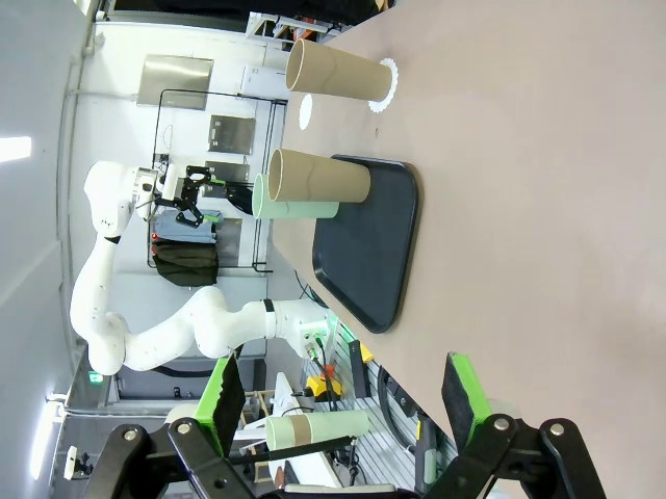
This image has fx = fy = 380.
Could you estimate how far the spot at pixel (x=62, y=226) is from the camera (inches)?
Looks like 134.6 inches.
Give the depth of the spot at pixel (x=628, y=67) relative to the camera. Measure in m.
0.215 metres.
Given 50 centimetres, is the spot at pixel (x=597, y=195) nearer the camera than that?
yes
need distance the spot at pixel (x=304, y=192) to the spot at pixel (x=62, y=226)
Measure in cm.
Roughly 412.6 centimetres.
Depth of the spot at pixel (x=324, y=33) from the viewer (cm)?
Around 292.8 centimetres.
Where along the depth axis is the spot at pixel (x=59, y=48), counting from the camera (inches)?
Somewhere near 97.3 inches.
